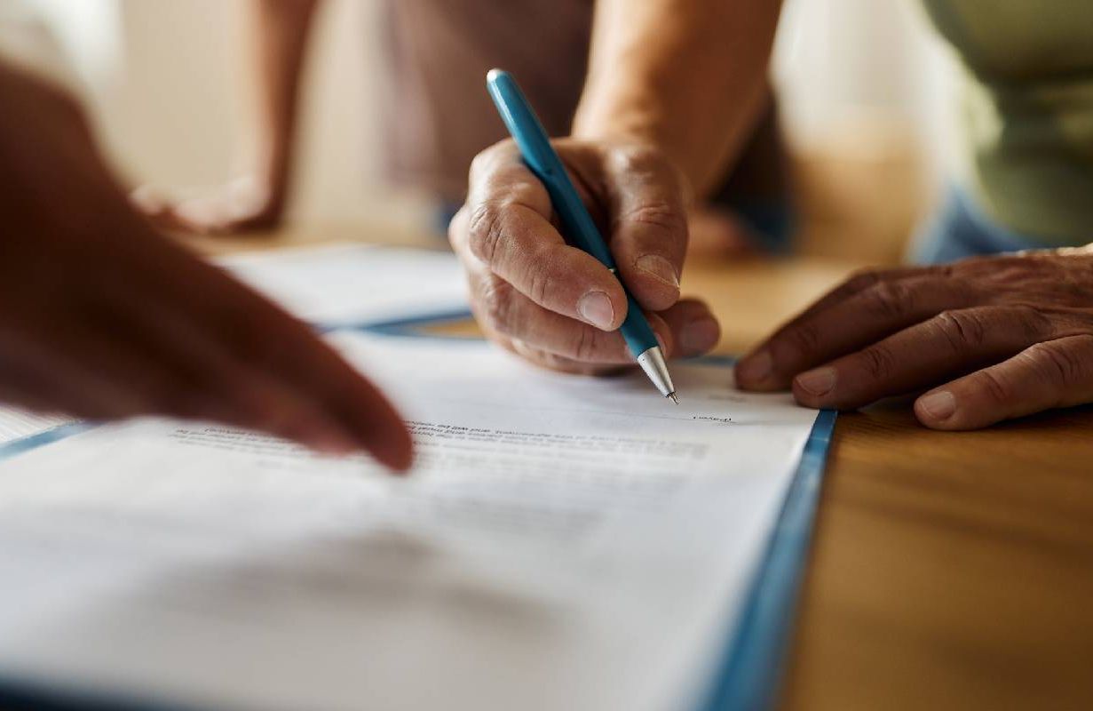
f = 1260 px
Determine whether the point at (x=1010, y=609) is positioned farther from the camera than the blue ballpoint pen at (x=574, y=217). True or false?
False.
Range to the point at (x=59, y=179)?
10.4 in.
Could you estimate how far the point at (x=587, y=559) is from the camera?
11.4 in.
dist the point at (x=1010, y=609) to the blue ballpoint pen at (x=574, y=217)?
7.7 in.
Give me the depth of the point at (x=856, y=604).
11.2 in.
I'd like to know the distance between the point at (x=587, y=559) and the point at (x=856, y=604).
2.4 in.
